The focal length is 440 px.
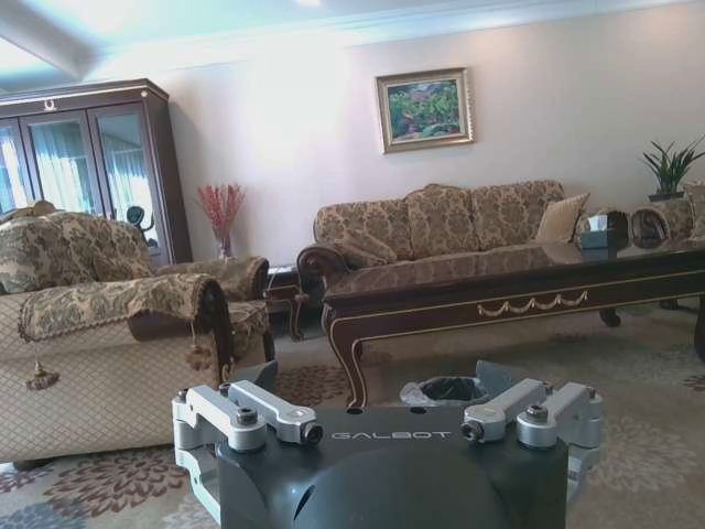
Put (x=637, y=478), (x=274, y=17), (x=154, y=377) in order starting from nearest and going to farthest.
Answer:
(x=637, y=478)
(x=154, y=377)
(x=274, y=17)

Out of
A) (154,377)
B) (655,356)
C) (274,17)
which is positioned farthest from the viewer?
(274,17)

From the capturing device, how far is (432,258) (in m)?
3.406

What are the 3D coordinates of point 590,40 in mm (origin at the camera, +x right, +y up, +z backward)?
(2043, 1984, -3701)

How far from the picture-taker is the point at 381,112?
372.8cm

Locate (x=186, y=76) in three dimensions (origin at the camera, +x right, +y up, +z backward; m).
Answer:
(-1.428, 1.658, -3.685)

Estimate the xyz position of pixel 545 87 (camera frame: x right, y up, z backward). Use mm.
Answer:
(1662, 1584, -3728)

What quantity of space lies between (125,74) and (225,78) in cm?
84.5

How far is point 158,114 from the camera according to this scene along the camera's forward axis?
11.342 ft

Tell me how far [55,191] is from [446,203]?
10.268 feet

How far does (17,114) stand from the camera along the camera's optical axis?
10.754 feet

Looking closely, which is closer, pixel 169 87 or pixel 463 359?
pixel 463 359

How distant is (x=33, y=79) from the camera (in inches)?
141.07

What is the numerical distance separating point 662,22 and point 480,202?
2267mm

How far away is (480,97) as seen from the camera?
3.734 m

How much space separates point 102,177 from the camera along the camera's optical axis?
335.1 cm

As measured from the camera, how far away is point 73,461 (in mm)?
1666

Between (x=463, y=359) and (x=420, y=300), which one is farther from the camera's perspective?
(x=463, y=359)

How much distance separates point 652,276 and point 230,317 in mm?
1755

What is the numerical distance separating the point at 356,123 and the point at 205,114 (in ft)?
4.269

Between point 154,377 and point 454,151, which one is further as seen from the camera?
point 454,151

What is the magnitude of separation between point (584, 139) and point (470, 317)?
2865 mm

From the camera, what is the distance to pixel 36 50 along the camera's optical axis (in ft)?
10.390
